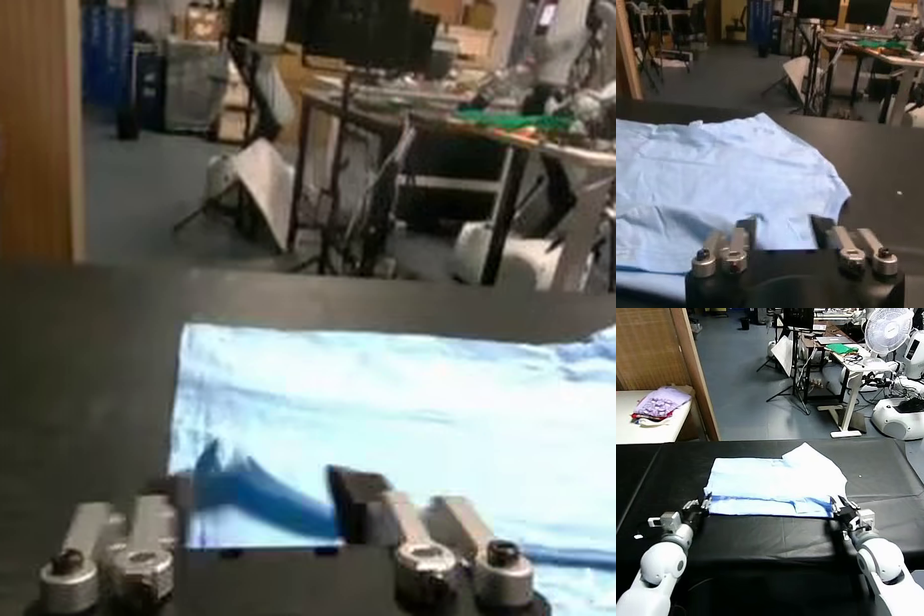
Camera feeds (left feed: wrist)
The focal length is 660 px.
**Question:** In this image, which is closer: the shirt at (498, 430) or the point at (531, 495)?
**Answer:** the point at (531, 495)

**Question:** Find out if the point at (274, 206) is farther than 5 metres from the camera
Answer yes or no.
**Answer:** no

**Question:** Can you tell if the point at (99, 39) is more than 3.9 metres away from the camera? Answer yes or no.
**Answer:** yes

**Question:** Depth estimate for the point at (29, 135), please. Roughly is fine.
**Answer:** about 1.0 metres

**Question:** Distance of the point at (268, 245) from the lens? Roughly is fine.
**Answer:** about 3.3 metres

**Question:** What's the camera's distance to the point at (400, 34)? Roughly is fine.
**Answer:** about 2.0 metres

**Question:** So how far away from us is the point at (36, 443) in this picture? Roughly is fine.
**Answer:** about 0.3 metres

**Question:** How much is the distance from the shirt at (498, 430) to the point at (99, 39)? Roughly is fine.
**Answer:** about 7.3 metres

